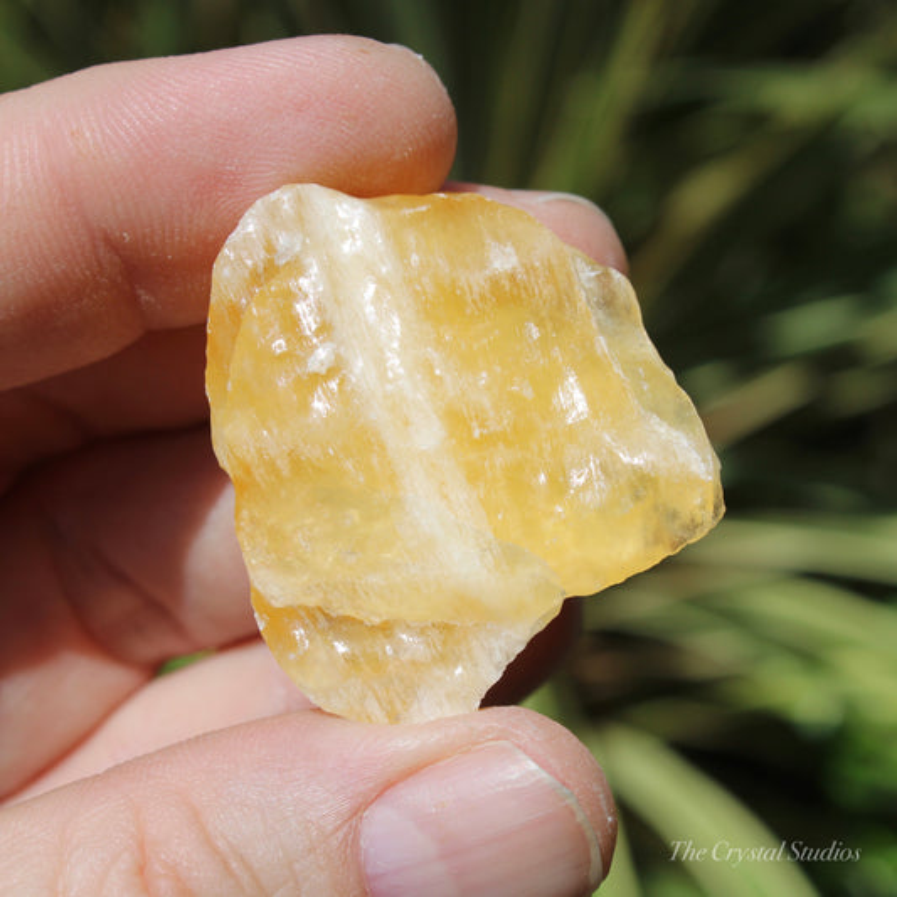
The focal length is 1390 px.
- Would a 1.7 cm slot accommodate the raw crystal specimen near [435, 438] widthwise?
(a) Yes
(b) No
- (b)
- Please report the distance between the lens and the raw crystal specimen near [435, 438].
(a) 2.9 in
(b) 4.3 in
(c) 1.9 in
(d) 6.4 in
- (b)
